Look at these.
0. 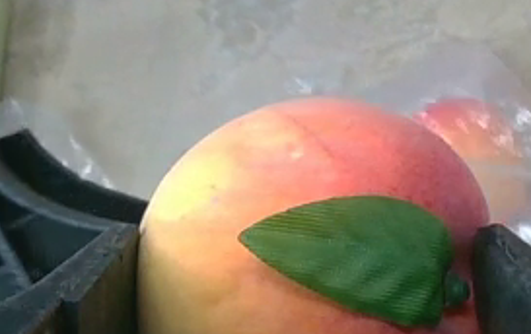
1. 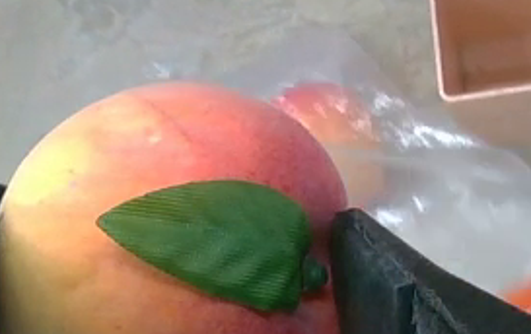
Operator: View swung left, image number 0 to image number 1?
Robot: No
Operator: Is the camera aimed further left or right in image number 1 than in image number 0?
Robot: Right
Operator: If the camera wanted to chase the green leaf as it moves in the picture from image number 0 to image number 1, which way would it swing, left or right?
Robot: Left
